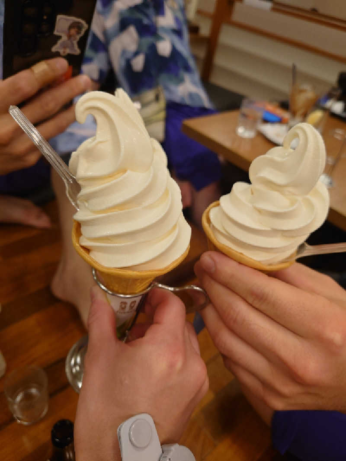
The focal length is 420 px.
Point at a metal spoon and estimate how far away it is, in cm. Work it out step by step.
Position in the image: (48, 154)
Edge pixels: (12, 105), (78, 209)
Span in the image = √((78 − 12)² + (209 − 105)²) = 123 px
Physical span ≈ 8.5 cm
Distance from the camera = focal length × physical span / span in the image = 420 × 8.5 / 123 = 29.0 cm
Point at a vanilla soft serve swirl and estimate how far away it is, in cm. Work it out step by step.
Position in the image: (126, 189)
Edge pixels: (99, 92), (146, 269)
Span in the image = √((146 − 99)² + (269 − 92)²) = 183 px
Physical span ≈ 12.9 cm
Distance from the camera = focal length × physical span / span in the image = 420 × 12.9 / 183 = 29.6 cm
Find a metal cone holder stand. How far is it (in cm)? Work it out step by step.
Position in the image: (127, 320)
Edge pixels: (65, 362), (196, 286)
Span in the image = √((196 − 65)² + (362 − 286)²) = 151 px
Physical span ≈ 13.0 cm
Distance from the camera = focal length × physical span / span in the image = 420 × 13.0 / 151 = 36.2 cm
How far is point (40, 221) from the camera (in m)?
0.48
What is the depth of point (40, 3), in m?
0.36
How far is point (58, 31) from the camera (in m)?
0.39
